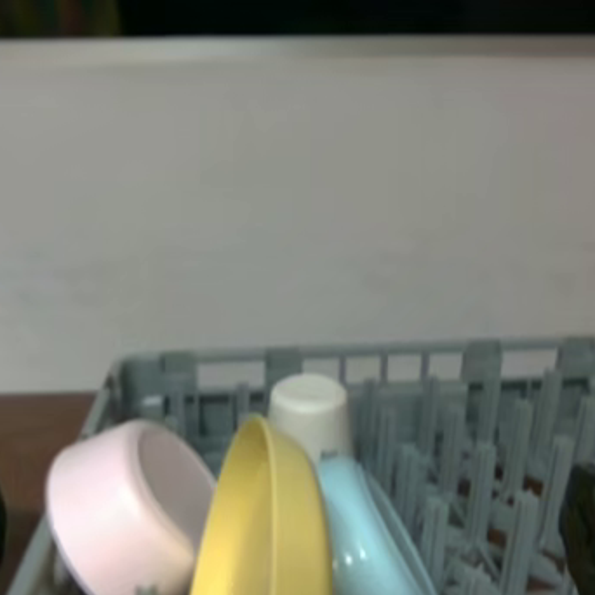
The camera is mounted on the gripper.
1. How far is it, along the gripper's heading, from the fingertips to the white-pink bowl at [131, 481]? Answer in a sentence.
Moving straight along its axis, the tool tip reaches the level of the white-pink bowl at [131, 481] after 16.3 centimeters.
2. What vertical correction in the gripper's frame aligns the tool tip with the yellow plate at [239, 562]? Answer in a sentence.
The TCP, moving up or down in the gripper's frame to center on the yellow plate at [239, 562], needs to go 15.9 centimeters down.
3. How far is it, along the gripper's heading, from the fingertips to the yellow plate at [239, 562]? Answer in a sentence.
Moving straight along its axis, the tool tip reaches the level of the yellow plate at [239, 562] after 13.0 centimeters.
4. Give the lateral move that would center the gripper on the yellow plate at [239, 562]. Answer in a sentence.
The left-right offset of the yellow plate at [239, 562] with respect to the end effector is 1.7 centimeters left.
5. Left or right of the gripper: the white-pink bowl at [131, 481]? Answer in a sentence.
Measured against the claw, the white-pink bowl at [131, 481] lies left.
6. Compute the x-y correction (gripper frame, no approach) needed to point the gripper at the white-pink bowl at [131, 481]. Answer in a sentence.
The in-plane displacement from the gripper axis to the white-pink bowl at [131, 481] amounts to 7.6 centimeters left and 13.6 centimeters down.
